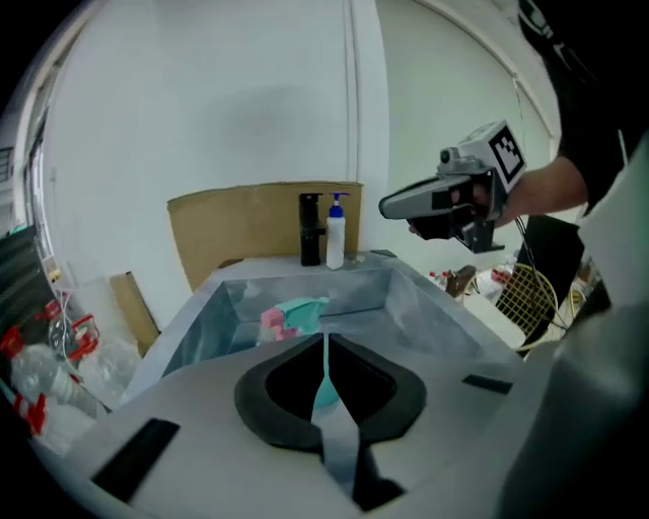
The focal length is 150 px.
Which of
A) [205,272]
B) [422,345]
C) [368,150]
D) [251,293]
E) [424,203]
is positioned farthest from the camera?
[205,272]

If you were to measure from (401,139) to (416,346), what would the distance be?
0.78 metres

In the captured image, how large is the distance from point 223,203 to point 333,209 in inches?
12.54

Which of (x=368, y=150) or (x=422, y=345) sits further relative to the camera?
(x=368, y=150)

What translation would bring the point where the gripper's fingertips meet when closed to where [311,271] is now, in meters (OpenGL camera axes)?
(-0.040, 0.020, -0.251)

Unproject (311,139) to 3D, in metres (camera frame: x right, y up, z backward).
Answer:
(-0.038, 0.330, -0.365)

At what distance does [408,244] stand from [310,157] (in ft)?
2.13

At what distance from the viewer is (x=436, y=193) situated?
0.13 metres

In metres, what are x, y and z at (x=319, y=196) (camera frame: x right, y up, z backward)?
(-0.015, 0.172, -0.412)

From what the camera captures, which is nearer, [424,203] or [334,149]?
[424,203]

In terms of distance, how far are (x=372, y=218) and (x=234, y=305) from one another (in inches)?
18.28

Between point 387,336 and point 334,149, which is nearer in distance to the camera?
point 387,336

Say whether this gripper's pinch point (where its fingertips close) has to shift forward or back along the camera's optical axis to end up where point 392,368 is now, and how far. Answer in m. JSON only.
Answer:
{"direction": "back", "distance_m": 0.051}

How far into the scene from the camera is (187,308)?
0.22m

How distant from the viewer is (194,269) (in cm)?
43.4

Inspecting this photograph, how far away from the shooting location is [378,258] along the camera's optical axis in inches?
17.26

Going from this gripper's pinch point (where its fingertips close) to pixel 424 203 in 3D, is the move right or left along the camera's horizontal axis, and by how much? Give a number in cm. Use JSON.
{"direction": "right", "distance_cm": 9.8}

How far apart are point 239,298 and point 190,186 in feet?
1.24

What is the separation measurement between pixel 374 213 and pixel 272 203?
0.31m

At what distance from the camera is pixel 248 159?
0.36 meters

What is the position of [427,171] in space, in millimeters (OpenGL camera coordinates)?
(498, 418, -610)

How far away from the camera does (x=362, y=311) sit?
42.6 centimetres

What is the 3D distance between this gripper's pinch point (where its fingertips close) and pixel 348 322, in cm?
30.8

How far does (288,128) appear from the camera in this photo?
0.34 m

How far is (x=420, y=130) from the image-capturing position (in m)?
0.52

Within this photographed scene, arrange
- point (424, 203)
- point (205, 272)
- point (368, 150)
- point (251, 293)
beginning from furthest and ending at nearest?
point (205, 272) > point (368, 150) > point (251, 293) > point (424, 203)

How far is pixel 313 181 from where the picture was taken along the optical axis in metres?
0.40
